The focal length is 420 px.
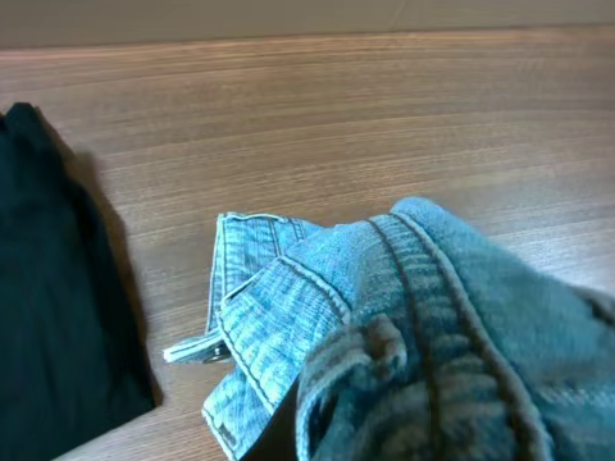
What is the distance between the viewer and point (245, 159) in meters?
0.384

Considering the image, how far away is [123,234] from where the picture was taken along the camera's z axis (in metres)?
0.357

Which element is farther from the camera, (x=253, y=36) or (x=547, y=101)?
(x=547, y=101)

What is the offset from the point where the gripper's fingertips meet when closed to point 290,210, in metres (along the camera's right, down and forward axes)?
(-0.023, -0.052, 0.285)

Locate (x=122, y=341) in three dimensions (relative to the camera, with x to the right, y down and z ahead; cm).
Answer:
(-13.5, 8.2, 31.9)

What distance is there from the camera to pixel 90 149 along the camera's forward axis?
36.9 cm

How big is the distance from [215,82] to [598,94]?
43.4 centimetres

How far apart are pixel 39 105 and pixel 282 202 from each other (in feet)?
0.721

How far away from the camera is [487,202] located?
0.408 metres

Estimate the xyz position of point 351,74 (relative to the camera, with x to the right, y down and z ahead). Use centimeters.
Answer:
(4.5, -15.7, 41.7)

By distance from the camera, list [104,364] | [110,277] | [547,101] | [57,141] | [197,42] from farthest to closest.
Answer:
[547,101]
[197,42]
[57,141]
[110,277]
[104,364]

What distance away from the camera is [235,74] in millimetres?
400

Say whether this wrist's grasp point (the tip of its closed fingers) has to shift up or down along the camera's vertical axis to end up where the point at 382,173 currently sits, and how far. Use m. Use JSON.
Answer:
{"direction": "up", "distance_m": 0.089}

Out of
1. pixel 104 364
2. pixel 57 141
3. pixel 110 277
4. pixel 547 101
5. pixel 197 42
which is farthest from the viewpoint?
pixel 547 101

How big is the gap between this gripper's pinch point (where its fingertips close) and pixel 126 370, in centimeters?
26.9

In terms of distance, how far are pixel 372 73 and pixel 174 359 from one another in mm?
324

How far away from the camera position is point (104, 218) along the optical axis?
358 millimetres

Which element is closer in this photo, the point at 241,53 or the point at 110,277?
the point at 110,277

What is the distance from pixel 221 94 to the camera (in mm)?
395

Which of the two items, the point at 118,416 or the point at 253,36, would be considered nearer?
the point at 118,416

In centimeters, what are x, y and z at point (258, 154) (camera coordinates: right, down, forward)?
(-4.4, -7.0, 38.7)

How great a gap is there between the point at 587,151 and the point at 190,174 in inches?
16.68

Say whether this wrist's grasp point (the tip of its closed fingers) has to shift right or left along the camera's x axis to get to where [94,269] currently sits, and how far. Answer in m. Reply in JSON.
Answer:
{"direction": "left", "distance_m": 0.163}

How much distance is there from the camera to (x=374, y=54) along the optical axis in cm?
42.6

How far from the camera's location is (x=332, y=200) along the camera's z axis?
1.269 ft

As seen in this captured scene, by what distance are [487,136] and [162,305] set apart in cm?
35.5

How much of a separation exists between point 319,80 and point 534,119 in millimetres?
242
